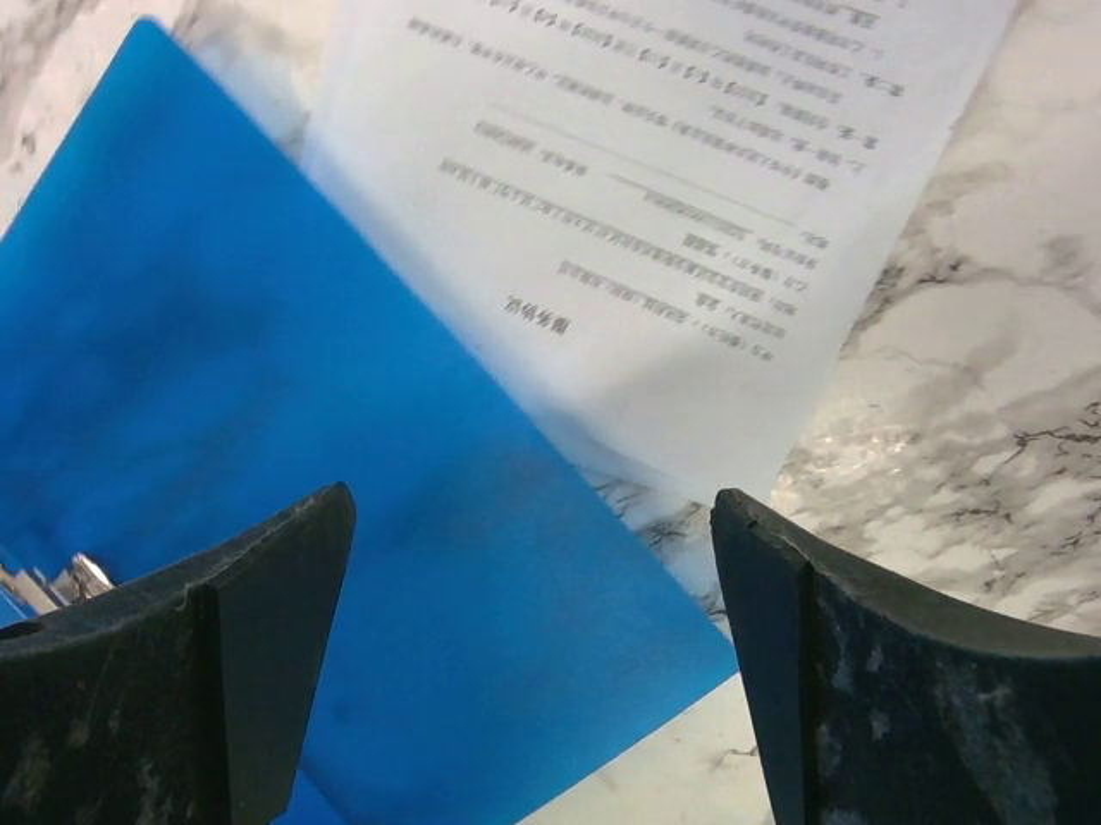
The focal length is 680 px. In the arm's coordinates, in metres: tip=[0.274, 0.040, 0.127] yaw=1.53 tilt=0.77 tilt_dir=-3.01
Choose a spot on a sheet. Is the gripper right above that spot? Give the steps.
Sheet: pixel (647, 198)
Where the gripper would land: (589, 434)
Offset right in the picture ≈ 0.022 m
Offset up in the picture ≈ 0.087 m
Picture right, in the arm's axes = (cos(yaw), sin(yaw)) = (cos(1.53), sin(1.53)) = (0.041, 0.999)
Picture up, in the arm's axes = (-sin(yaw), cos(yaw)) = (-0.999, 0.041)
Move = offset right × picture right + offset up × picture up = 0.022 × (0.041, 0.999) + 0.087 × (-0.999, 0.041) = (-0.086, 0.026) m
Goal = tip + move = (0.274, 0.040) + (-0.086, 0.026) = (0.188, 0.066) m
Distance to move = √((-0.086)² + 0.026²) = 0.090 m
Lined up (within 0.02 m)? 0.090 ≥ 0.02, so no
